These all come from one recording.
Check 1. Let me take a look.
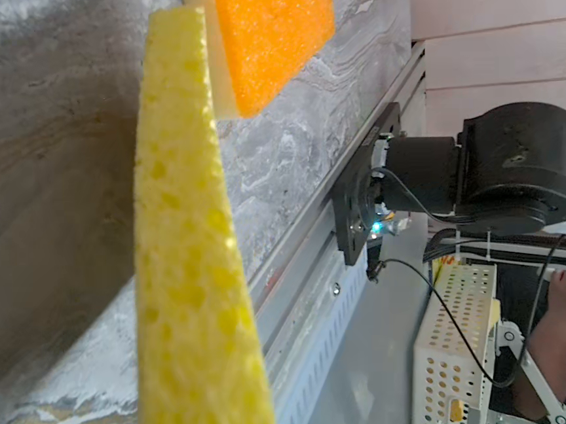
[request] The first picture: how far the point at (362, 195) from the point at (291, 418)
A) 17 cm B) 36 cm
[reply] A
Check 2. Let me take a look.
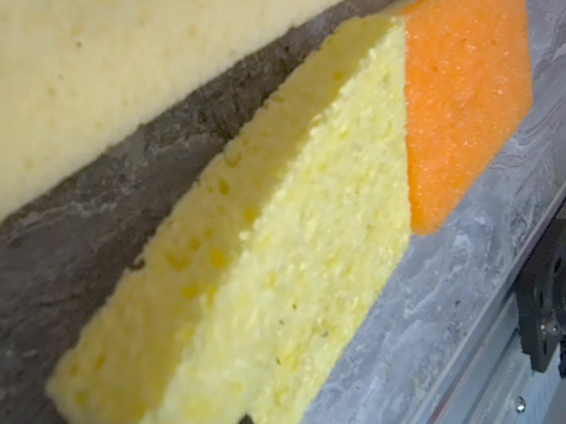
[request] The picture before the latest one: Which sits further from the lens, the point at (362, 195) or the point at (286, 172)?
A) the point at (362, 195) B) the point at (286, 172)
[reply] A
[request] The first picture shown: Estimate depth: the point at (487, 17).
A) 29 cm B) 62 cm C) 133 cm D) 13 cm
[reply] B
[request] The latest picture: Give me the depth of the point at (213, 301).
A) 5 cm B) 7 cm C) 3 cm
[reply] B
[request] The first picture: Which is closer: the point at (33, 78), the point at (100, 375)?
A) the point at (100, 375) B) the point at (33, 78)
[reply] B
